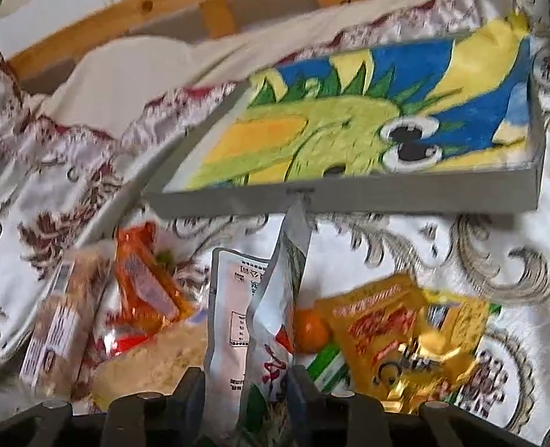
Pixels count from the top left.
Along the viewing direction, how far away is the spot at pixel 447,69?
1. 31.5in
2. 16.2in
2. 16.2in
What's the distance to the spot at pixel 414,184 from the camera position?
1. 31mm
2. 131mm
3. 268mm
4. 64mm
3. 268mm
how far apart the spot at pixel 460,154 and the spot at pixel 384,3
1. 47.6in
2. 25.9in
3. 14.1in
3. 14.1in
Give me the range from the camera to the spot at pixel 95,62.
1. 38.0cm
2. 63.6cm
2. 63.6cm
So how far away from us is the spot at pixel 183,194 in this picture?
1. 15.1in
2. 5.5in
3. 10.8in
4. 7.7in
1. 15.1in
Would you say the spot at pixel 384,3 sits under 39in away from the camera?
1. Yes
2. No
1. Yes
